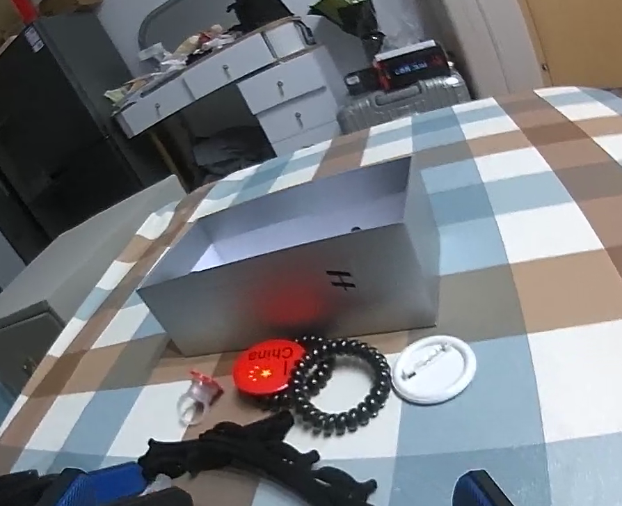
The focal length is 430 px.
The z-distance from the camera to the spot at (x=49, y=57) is 166 centimeters.
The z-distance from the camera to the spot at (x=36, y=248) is 248 centimeters.
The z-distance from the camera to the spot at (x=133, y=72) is 217 centimeters.
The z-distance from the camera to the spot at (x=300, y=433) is 20 centimeters.
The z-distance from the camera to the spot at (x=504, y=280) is 23 centimeters.
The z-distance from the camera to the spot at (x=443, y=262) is 27 centimeters.
